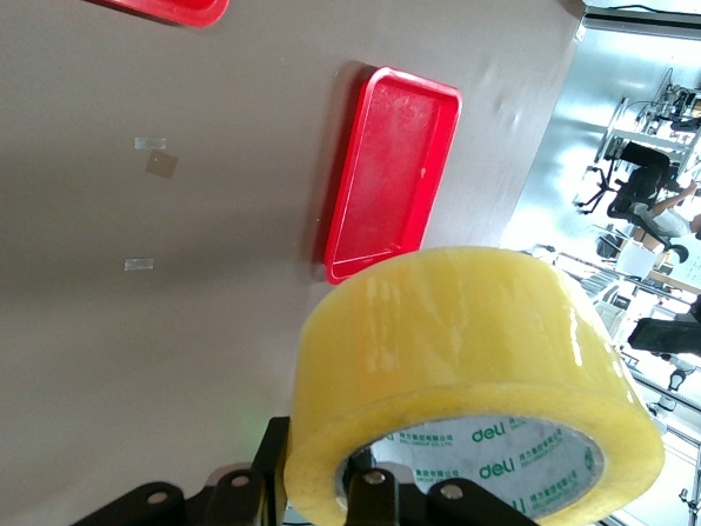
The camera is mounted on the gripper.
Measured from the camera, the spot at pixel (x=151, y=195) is 18.6 inches away.
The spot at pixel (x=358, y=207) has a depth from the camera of 29.2 inches.
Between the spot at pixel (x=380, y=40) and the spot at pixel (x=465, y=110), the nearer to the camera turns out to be the spot at pixel (x=380, y=40).
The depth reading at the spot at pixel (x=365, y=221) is 30.4 inches.
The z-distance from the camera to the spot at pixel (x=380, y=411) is 4.1 inches.
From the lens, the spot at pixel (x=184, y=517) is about 4.3 inches away.
